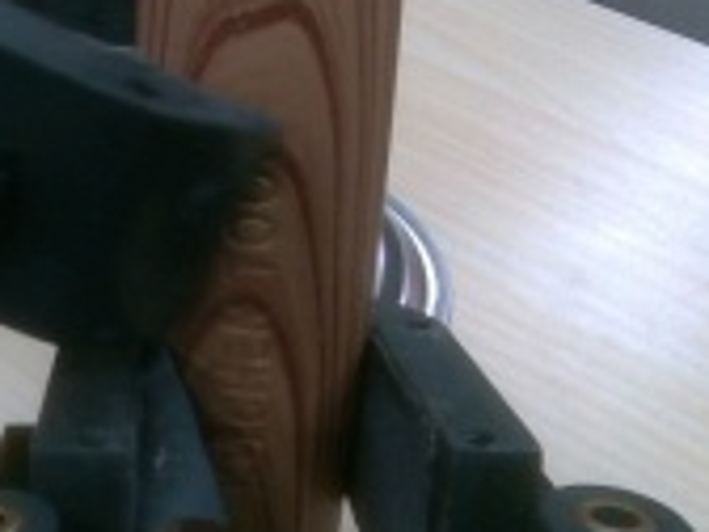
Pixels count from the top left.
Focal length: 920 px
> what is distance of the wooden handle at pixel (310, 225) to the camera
Maybe 3.5 inches.
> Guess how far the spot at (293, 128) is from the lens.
Somewhere near 3.4 inches.
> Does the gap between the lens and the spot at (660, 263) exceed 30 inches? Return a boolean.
False
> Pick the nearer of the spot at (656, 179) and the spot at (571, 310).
That would be the spot at (571, 310).
